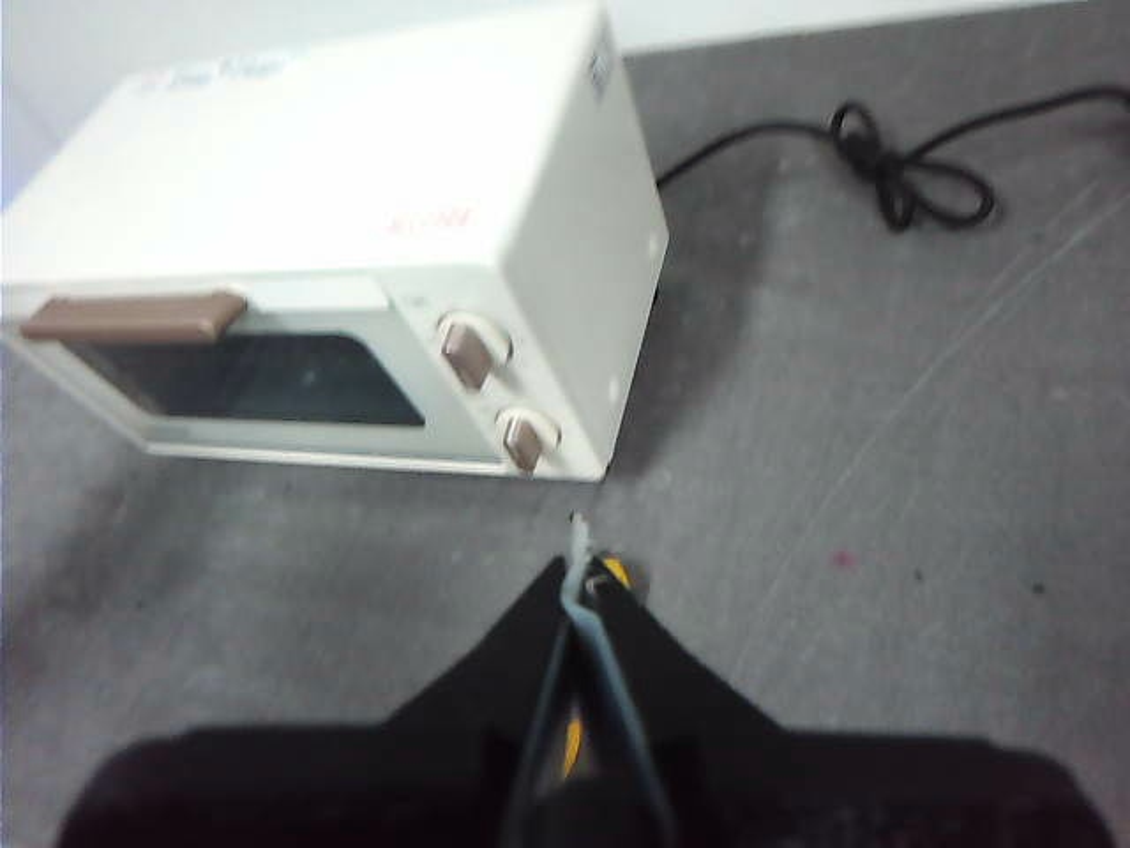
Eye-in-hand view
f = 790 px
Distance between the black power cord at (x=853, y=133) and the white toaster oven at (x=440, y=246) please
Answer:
About 13.9 in
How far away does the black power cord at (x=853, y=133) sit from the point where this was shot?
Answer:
About 21.8 in
